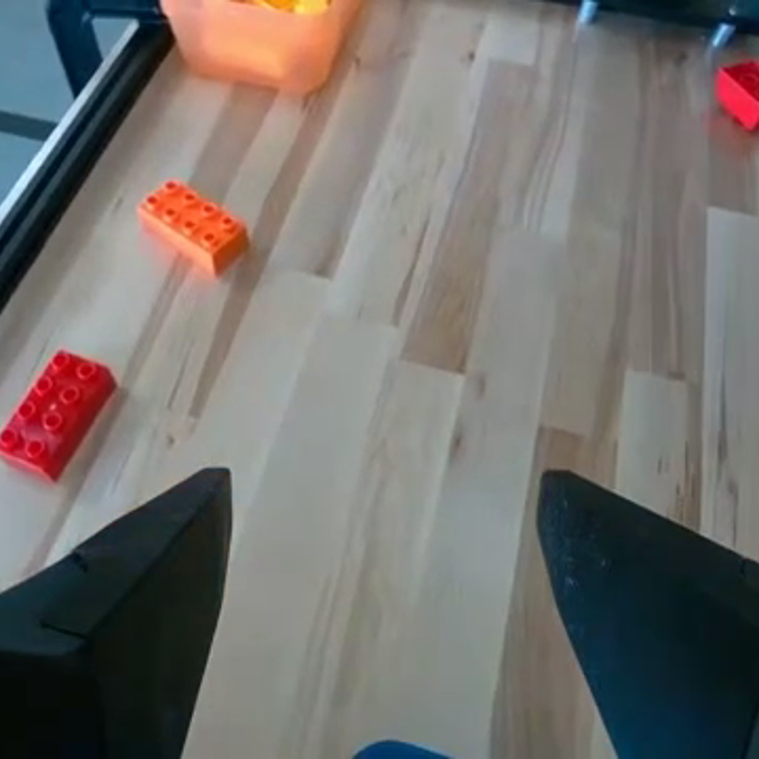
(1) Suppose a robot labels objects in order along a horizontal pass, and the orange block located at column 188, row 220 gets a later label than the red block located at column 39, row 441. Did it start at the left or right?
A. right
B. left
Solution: B
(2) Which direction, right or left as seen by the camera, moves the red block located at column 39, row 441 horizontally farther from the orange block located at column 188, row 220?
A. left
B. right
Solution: A
